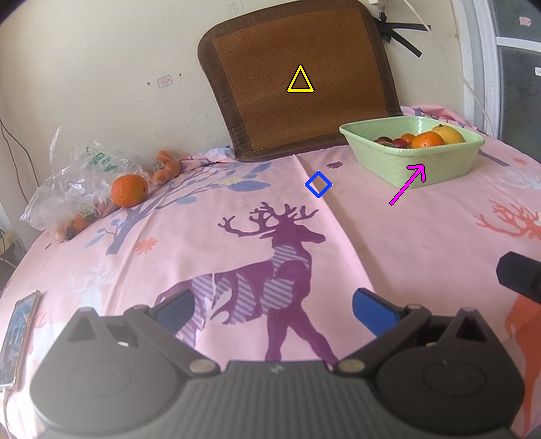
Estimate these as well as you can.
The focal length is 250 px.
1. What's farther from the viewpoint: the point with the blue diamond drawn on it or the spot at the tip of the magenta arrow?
point with the blue diamond drawn on it
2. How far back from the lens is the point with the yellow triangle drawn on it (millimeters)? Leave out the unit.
452
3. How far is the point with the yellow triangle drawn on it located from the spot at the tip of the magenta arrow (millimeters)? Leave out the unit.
346
